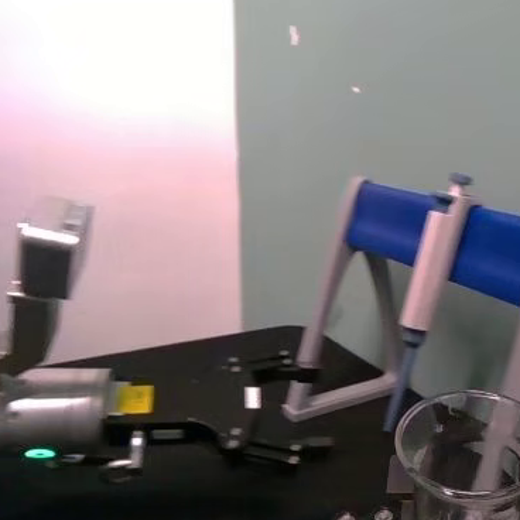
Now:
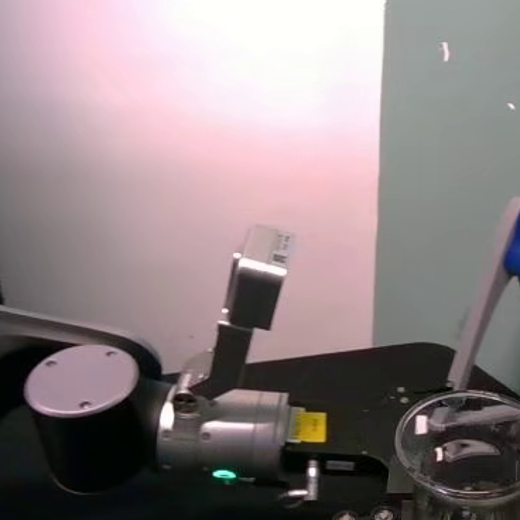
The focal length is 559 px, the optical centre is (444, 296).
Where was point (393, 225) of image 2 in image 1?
[255, 211]
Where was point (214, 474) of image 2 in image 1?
[27, 454]
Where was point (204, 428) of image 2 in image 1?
[11, 407]
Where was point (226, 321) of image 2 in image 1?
[19, 292]
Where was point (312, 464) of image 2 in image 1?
[137, 434]
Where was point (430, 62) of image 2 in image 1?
[280, 47]
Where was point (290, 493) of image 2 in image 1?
[112, 464]
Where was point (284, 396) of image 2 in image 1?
[105, 371]
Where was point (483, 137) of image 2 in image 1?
[333, 120]
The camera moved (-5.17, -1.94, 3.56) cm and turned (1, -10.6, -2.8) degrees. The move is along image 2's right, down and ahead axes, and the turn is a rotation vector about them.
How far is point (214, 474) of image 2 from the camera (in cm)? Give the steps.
In image 1: (27, 454)
Lens distortion: too large to triangulate
Depth by eye ≈ 35.1 cm
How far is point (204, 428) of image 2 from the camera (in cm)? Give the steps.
In image 1: (11, 407)
Lens distortion: too large to triangulate
Depth by eye ≈ 33.9 cm
